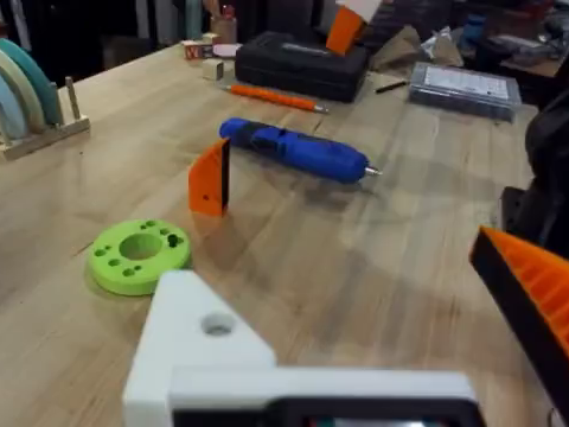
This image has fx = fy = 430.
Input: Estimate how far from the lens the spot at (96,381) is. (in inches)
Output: 11.8 inches.
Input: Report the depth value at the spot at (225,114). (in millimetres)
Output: 692 millimetres.
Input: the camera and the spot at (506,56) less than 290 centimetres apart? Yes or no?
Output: Yes.
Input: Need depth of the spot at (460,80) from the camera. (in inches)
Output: 33.9 inches.
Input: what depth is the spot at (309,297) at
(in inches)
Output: 15.2 inches.
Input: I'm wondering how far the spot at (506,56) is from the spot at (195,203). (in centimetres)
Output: 119.3 centimetres.
